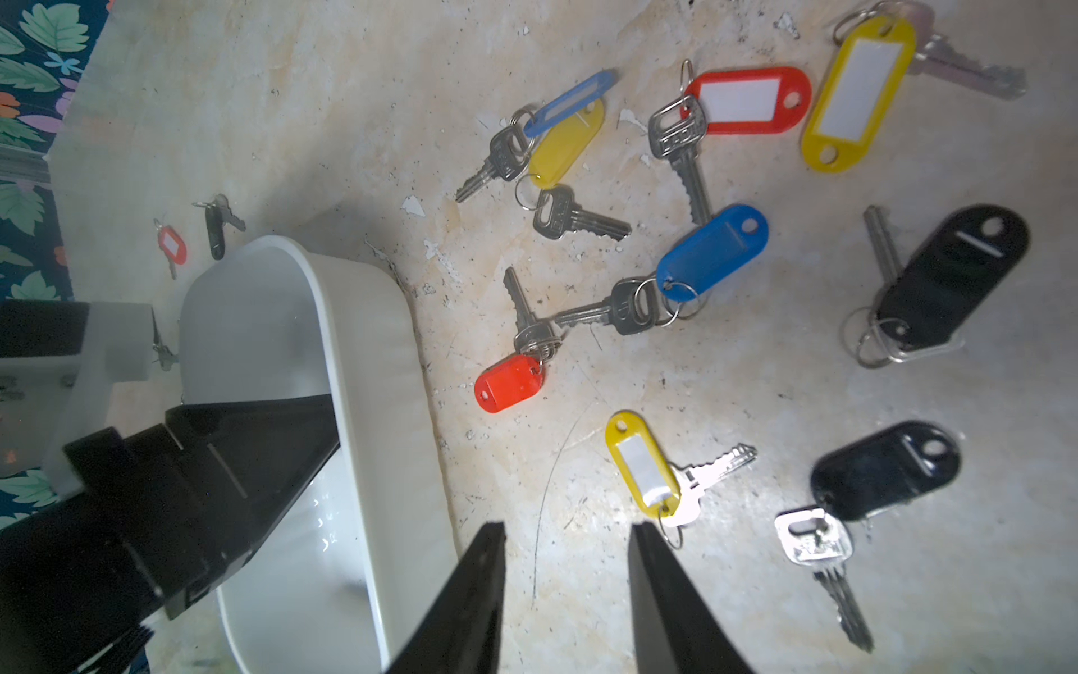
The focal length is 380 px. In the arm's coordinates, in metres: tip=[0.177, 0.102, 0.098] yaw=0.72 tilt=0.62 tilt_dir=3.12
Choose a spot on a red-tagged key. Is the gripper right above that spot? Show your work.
Red-tagged key: pixel (511, 382)
Where the gripper would land: (644, 436)
Error right in the picture: about -0.073 m
Error up in the picture: about 0.017 m
Picture right, in the arm's axes = (cos(yaw), sin(yaw)) = (cos(0.72), sin(0.72)) = (0.752, 0.659)
Picture up, in the arm's axes = (-sin(yaw), cos(yaw)) = (-0.659, 0.752)
Move = error right * picture right + error up * picture up = -0.073 * (0.752, 0.659) + 0.017 * (-0.659, 0.752) = (-0.066, -0.035) m
Goal = tip + move = (0.177, 0.102) + (-0.066, -0.035) = (0.111, 0.067) m
Distance to move = sqrt((-0.066)^2 + (-0.035)^2) = 0.075 m
Lined up (within 0.02 m)? 0.075 >= 0.02, so no
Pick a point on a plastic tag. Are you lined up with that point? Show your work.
Plastic tag: pixel (727, 242)
Where the gripper would land: (644, 436)
Error right in the picture: about 0.033 m
Error up in the picture: about 0.082 m
Picture right, in the arm's axes = (cos(yaw), sin(yaw)) = (cos(0.72), sin(0.72)) = (0.752, 0.659)
Picture up, in the arm's axes = (-sin(yaw), cos(yaw)) = (-0.659, 0.752)
Move = error right * picture right + error up * picture up = 0.033 * (0.752, 0.659) + 0.082 * (-0.659, 0.752) = (-0.029, 0.083) m
Goal = tip + move = (0.177, 0.102) + (-0.029, 0.083) = (0.148, 0.185) m
Distance to move = sqrt((-0.029)^2 + 0.083^2) = 0.088 m
Lined up (within 0.02 m)? 0.088 >= 0.02, so no
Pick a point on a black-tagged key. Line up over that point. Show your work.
Black-tagged key: pixel (967, 256)
Where the gripper would land: (644, 436)
Error right in the picture: about 0.106 m
Error up in the picture: about 0.073 m
Picture right, in the arm's axes = (cos(yaw), sin(yaw)) = (cos(0.72), sin(0.72)) = (0.752, 0.659)
Picture up, in the arm's axes = (-sin(yaw), cos(yaw)) = (-0.659, 0.752)
Move = error right * picture right + error up * picture up = 0.106 * (0.752, 0.659) + 0.073 * (-0.659, 0.752) = (0.032, 0.125) m
Goal = tip + move = (0.177, 0.102) + (0.032, 0.125) = (0.209, 0.227) m
Distance to move = sqrt(0.032^2 + 0.125^2) = 0.129 m
Already lined up (within 0.02 m)? 0.129 >= 0.02, so no
